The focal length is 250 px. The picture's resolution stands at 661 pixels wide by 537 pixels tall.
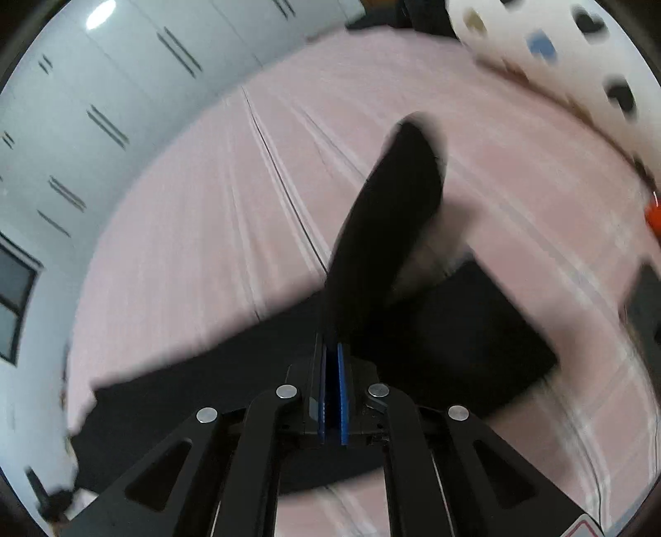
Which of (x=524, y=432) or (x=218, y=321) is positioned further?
(x=218, y=321)

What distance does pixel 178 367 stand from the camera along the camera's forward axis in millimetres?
242

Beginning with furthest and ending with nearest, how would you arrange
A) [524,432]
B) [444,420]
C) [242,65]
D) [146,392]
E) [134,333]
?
[242,65] → [134,333] → [146,392] → [524,432] → [444,420]

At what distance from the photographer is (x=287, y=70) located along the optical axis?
0.607 metres

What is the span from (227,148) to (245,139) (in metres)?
0.050

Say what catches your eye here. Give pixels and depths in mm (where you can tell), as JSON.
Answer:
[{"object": "bedsheet", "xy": [186, 227], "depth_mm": 376}, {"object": "pants", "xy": [383, 231]}]

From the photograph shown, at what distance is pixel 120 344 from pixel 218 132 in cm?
54.5

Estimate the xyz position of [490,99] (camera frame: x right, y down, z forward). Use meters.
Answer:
(0.215, -0.243, 0.242)

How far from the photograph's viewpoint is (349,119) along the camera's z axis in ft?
1.035

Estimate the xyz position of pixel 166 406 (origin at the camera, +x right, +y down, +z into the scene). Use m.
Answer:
(-0.196, 0.153, 0.224)

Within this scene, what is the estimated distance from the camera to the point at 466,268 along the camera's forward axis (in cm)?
17.3

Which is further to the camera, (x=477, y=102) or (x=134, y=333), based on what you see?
(x=134, y=333)

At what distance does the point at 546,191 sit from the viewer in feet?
0.547

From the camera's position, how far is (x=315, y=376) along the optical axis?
93mm

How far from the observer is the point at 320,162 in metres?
0.298

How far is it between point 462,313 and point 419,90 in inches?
13.26

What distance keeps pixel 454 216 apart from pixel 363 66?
0.436 meters

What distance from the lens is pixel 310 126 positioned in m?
0.350
